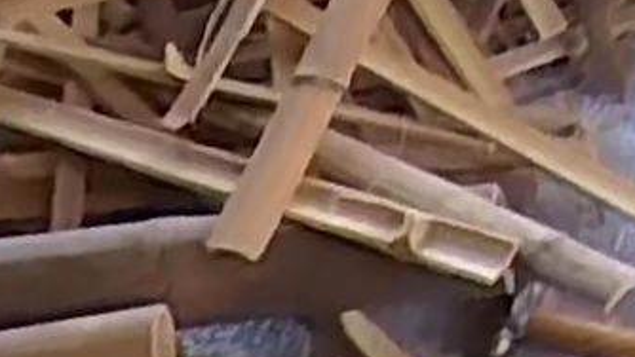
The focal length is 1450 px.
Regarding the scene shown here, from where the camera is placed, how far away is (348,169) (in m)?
0.923

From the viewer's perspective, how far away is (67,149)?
1.056 meters

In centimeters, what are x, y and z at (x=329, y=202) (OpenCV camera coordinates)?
(0.8, 1.4, 89.4)

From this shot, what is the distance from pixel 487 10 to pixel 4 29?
385 mm

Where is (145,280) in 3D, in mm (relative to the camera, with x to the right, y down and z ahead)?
(-105, 62, 912)

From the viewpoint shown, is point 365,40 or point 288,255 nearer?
point 288,255

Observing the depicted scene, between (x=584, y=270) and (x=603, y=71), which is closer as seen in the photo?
(x=584, y=270)

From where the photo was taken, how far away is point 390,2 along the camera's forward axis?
1.012 metres

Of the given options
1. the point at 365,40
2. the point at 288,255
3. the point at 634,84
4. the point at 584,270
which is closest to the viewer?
the point at 584,270

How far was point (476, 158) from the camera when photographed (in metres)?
0.973

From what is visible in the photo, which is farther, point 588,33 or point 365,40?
point 588,33

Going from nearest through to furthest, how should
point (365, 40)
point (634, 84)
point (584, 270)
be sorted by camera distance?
point (584, 270) → point (365, 40) → point (634, 84)

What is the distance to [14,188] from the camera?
1.068 meters

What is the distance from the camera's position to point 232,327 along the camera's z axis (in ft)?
3.149

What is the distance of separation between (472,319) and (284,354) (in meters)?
0.124

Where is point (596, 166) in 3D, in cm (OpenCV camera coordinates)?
(18.9, -0.8, 97.3)

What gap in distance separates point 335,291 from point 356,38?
0.187m

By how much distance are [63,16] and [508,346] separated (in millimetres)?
447

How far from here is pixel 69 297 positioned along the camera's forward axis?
2.994 ft

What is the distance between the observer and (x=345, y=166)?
0.925m

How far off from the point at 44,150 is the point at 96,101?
0.054 m

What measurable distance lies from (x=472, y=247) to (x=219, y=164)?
193 millimetres

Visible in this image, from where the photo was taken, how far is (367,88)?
1056mm
